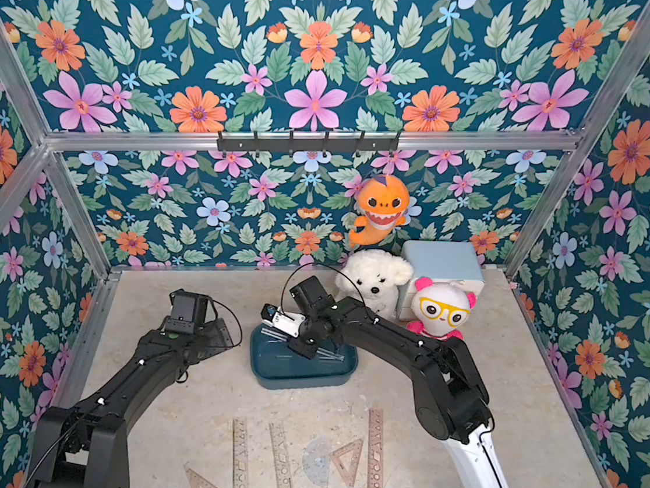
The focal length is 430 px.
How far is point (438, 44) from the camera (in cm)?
81.4
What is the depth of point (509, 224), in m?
1.154
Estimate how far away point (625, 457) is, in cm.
86.2
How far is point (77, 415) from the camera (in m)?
0.479
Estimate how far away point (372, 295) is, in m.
0.980
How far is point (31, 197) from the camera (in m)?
0.949
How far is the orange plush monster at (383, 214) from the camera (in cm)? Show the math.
Edge pixels: (360, 209), (406, 220)
True span ≈ 11.0 cm
Span in pixels = √((406 - 360)² + (220 - 209)²) = 47 px
Distance from the camera = focal length × true span / span in pixels = 430 × 11.0 / 47 = 100.6 cm
